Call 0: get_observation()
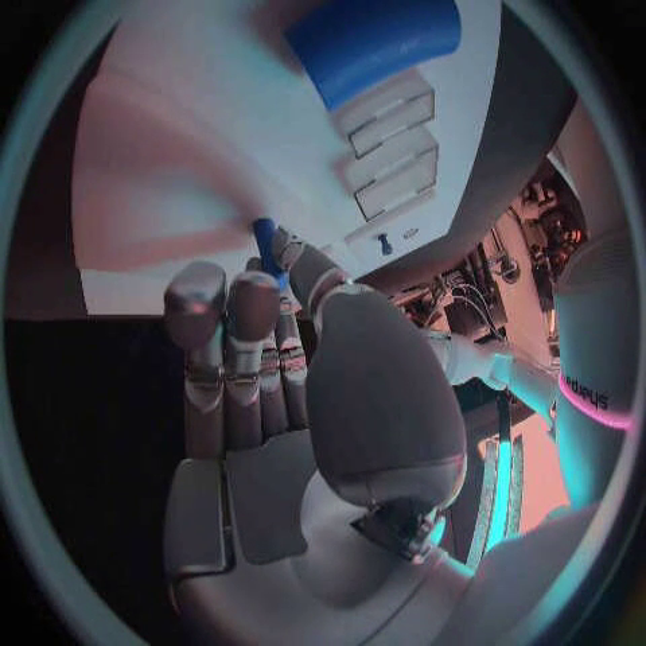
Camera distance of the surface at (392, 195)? 0.125 m
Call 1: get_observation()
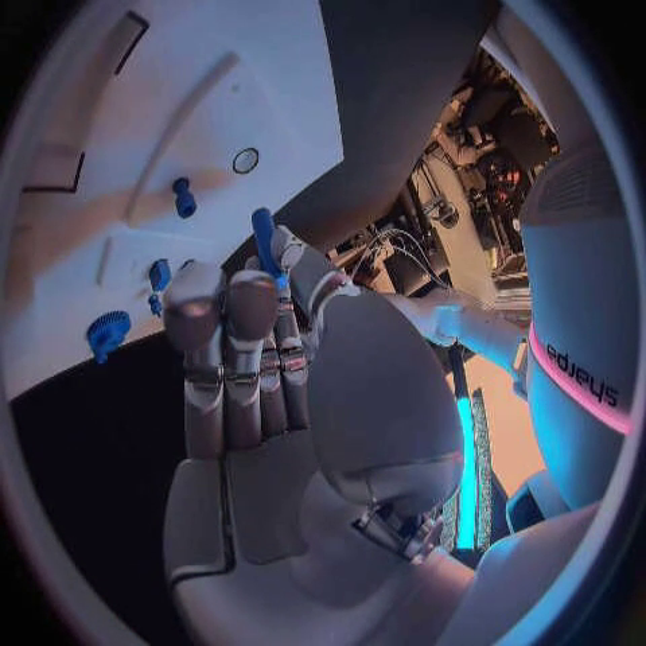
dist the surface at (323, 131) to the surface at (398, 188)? 0.368 m
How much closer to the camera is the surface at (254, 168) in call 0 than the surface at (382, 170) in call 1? 0.178 m
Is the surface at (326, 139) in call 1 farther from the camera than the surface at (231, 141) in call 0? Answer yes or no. yes
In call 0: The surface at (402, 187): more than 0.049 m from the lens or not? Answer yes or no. yes
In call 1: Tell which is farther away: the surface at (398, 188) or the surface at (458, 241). the surface at (458, 241)
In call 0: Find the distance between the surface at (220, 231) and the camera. 0.123 m
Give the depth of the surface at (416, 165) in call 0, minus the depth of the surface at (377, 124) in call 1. -0.056 m
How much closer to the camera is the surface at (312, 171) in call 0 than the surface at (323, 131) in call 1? 0.025 m
